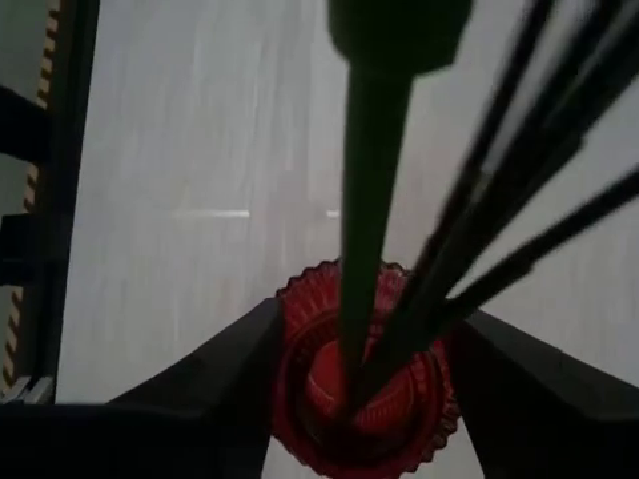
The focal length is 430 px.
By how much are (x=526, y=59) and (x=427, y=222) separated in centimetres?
9.6

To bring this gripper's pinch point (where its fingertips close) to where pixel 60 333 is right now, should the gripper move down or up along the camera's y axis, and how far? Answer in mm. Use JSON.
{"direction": "down", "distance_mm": 28}

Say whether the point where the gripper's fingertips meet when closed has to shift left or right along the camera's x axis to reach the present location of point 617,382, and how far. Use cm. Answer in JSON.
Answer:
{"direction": "right", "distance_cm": 3.3}

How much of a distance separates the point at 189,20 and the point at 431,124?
0.144 meters

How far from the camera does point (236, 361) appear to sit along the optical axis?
0.229 feet

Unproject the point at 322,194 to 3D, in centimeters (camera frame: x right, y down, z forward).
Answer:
(0.2, -2.2, 21.2)

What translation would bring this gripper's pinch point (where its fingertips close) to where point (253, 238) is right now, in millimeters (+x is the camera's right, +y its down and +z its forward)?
(-44, -19, 104)

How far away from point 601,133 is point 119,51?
0.253 meters

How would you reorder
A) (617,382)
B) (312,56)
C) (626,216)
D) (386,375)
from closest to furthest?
(617,382) → (386,375) → (626,216) → (312,56)

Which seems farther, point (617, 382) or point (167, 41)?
point (167, 41)

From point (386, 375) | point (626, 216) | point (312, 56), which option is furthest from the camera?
point (312, 56)

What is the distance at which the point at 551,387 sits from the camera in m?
0.063

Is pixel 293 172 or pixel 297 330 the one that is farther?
pixel 293 172

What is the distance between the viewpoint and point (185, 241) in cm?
21.6

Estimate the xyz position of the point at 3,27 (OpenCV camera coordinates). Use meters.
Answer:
(-0.906, -0.609, 1.241)

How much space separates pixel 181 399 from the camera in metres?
0.058

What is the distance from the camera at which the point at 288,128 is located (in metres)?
0.220

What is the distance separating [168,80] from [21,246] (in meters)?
0.116

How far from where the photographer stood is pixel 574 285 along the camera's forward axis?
19.2 centimetres

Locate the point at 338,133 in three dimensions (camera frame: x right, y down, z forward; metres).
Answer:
(0.010, -0.053, 0.217)

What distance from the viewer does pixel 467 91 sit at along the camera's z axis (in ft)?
0.697

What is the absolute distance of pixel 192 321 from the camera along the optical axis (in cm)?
20.9

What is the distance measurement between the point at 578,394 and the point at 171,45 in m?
0.247

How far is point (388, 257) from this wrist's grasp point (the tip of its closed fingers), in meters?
0.097

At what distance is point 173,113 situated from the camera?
229 millimetres

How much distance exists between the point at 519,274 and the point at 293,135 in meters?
0.127
